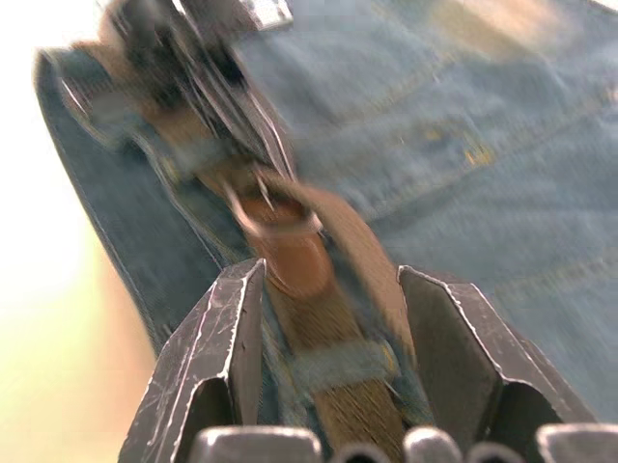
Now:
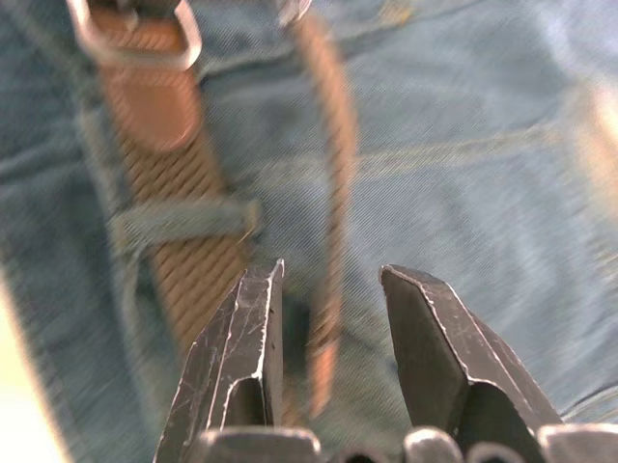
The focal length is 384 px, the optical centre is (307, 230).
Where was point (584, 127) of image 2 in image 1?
out of view
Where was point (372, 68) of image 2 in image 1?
[469, 209]
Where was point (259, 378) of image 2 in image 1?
on the gripper
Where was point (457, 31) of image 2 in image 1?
[539, 163]
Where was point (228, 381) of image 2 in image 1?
on the gripper
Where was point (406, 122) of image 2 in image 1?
[509, 253]
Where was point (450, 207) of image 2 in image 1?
[573, 334]
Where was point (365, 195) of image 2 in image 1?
hidden
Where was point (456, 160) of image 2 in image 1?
[567, 284]
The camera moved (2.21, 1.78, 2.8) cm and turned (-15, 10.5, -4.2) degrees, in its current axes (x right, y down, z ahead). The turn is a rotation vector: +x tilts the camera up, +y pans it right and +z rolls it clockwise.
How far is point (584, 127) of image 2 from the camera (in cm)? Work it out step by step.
In image 1: out of view, so can't triangulate
Estimated depth ≈ 23.3 cm
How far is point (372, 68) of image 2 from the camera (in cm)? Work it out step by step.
In image 1: (469, 209)
Lens distortion: small
Without the rotation = (469, 209) rotated by (15, -10.5, 4.2) degrees = (401, 118)
Parallax in y = 118 - 68 = 50 px
Pixels from centre = 118 - 230 = -112 px
Depth = (focal length * move down - pixels from centre * move ahead) / parallax = (384 * 1.78 - (-112) * 2.8) / 50 = (683.52 - (-313.6)) / 50 = 997.12 / 50 = 19.9 cm
